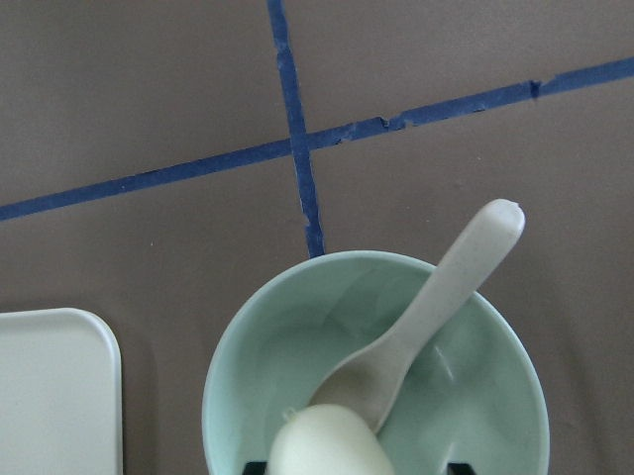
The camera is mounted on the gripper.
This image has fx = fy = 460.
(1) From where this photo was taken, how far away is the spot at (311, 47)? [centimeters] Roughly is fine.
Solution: about 27 centimeters
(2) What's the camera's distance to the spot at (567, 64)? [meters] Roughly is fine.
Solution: about 0.23 meters
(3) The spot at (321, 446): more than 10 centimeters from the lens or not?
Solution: yes
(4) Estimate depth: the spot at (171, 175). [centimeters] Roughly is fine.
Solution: about 28 centimeters
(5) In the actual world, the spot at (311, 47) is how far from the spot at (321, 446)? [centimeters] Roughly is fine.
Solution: about 21 centimeters
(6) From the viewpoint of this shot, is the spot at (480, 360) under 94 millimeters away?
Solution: no
